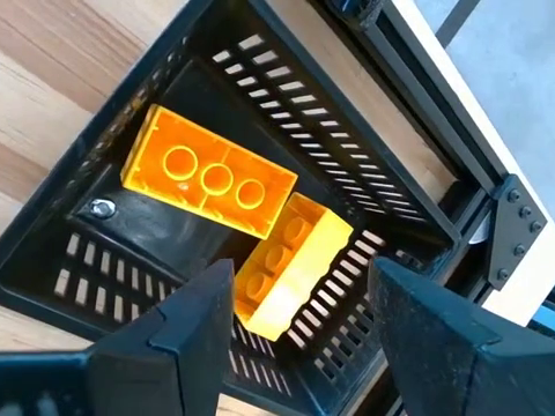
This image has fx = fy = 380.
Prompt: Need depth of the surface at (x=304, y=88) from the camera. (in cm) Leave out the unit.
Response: 13.2

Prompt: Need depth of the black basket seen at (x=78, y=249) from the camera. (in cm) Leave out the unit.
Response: 14.0

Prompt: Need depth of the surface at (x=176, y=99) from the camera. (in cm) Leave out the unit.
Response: 15.6

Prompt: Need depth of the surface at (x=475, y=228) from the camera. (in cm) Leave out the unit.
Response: 23.5

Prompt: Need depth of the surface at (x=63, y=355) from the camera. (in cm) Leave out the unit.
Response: 3.5

